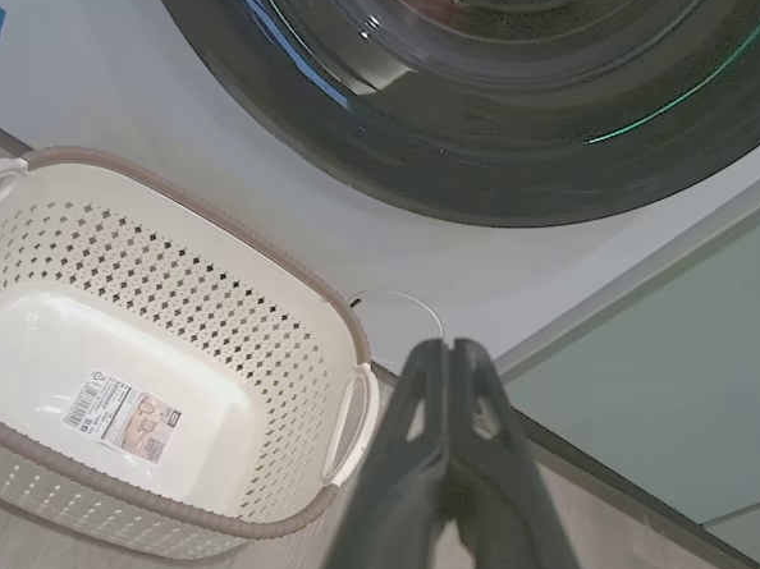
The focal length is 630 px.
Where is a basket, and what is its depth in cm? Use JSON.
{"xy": [137, 385], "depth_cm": 53.9}
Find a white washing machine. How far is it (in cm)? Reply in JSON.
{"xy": [477, 53], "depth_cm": 46.2}
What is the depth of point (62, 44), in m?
0.49
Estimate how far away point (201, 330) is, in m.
0.58
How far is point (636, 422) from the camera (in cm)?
73.8
